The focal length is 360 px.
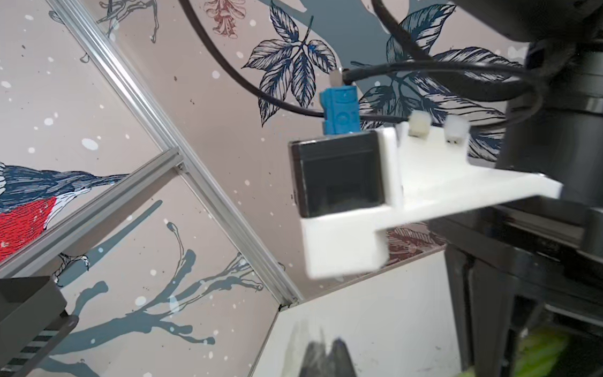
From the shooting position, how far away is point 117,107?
77.5 cm

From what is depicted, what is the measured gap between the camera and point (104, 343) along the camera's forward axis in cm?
61.7

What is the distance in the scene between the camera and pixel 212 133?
790mm

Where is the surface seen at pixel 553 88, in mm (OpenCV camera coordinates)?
(99, -37, 133)

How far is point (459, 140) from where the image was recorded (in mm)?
134

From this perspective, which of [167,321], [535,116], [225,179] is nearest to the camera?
[535,116]

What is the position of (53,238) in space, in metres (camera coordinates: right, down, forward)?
(-0.355, 0.064, 0.553)

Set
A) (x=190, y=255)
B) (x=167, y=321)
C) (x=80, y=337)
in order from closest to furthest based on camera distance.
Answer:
(x=80, y=337)
(x=167, y=321)
(x=190, y=255)

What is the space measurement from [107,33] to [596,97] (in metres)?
0.861

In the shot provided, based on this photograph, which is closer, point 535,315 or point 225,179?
point 535,315

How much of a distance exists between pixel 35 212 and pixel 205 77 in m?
0.354

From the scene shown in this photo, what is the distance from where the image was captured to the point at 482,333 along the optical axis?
141 mm

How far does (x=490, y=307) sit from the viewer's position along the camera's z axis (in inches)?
5.29

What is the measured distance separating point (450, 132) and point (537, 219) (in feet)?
0.135

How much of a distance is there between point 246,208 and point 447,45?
542 millimetres

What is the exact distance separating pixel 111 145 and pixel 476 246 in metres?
0.748

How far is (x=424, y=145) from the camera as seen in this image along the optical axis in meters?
0.134

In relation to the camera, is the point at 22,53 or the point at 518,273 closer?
the point at 518,273

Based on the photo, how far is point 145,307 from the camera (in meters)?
0.685

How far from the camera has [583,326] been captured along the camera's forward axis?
0.448ft

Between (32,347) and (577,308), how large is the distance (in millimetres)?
479

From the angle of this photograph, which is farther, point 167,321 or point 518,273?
point 167,321

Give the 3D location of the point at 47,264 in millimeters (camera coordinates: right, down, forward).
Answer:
(-387, 106, 592)
